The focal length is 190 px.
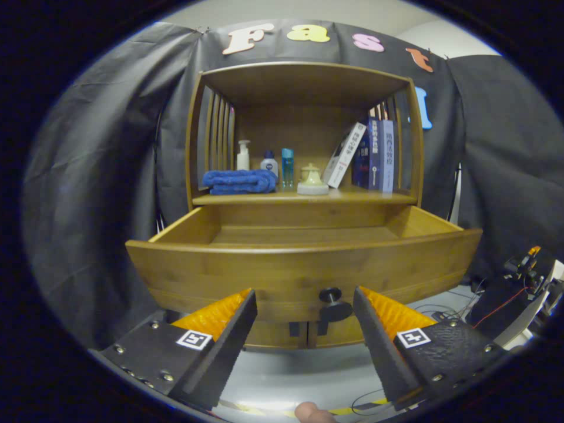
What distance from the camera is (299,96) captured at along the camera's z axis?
553 mm

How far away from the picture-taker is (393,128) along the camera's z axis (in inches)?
17.80

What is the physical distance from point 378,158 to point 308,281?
0.504 m

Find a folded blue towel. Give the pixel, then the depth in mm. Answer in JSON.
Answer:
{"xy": [239, 181], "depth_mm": 437}

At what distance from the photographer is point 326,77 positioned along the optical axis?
391 millimetres

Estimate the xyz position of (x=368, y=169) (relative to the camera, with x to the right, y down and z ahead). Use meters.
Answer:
(0.258, -0.150, 0.529)

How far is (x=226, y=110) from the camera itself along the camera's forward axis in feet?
1.858

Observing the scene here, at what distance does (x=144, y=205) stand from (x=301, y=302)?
0.774m

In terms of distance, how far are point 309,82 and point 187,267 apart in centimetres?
58.4

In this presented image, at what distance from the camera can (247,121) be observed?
0.687 metres

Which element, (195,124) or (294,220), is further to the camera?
(294,220)

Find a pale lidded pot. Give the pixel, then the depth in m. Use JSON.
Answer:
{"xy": [312, 181], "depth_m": 0.427}

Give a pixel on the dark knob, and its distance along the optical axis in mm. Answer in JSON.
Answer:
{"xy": [331, 295], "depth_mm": 154}

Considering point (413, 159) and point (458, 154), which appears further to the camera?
point (458, 154)

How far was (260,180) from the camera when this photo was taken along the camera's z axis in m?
0.442

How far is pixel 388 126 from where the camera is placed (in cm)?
45.5

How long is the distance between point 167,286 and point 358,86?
670mm

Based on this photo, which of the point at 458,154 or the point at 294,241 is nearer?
the point at 294,241

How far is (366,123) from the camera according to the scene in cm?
50.8

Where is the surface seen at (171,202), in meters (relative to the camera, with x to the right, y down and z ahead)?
(-0.473, -0.046, 0.726)
